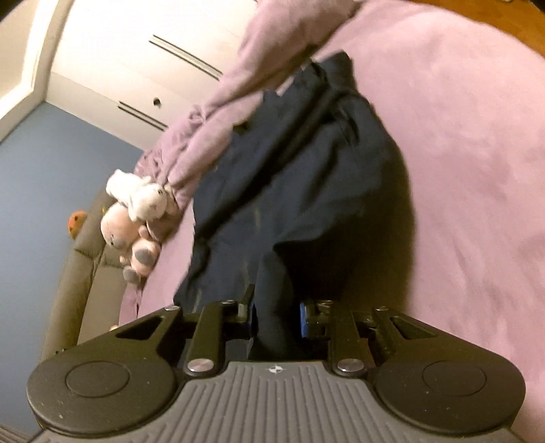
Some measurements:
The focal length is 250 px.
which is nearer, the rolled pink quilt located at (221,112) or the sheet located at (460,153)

sheet

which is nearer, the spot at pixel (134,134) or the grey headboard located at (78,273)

grey headboard located at (78,273)

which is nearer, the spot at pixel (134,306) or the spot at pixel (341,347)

spot at pixel (341,347)

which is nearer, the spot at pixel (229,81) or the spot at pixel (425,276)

spot at pixel (425,276)

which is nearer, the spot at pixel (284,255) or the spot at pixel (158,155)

spot at pixel (284,255)

